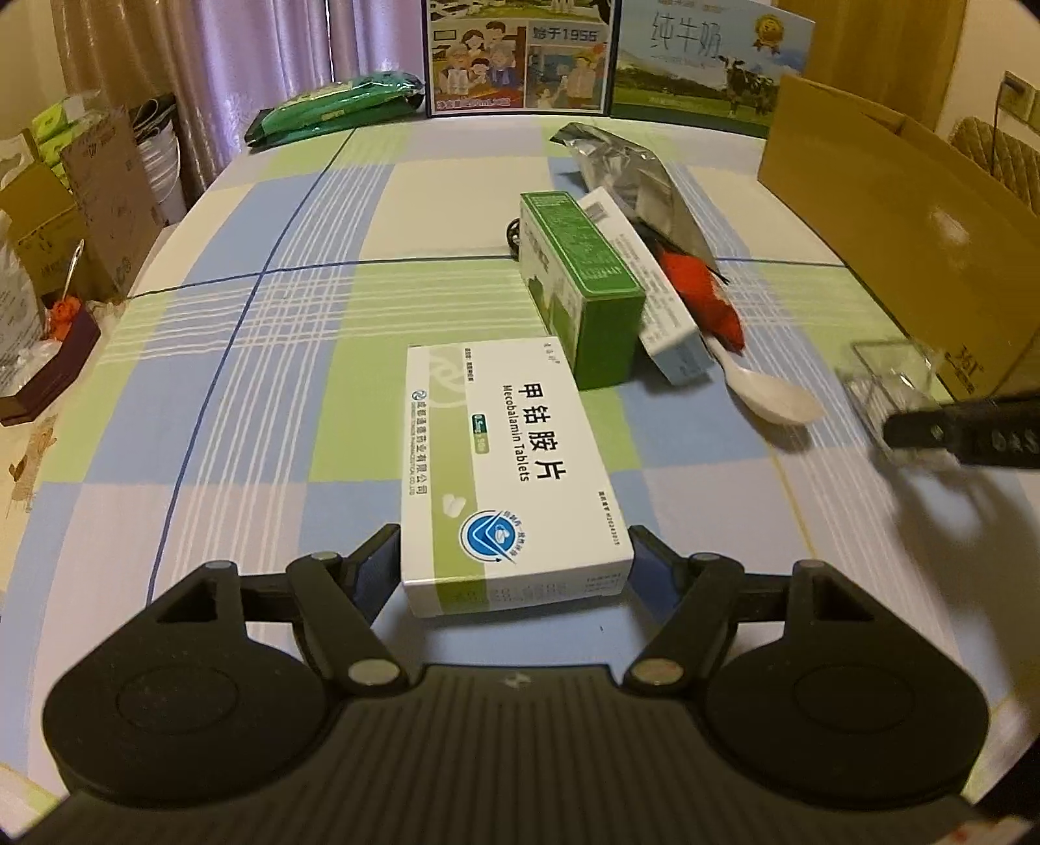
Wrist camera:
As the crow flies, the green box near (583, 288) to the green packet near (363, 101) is 46 cm.
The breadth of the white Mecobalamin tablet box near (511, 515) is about 7 cm.
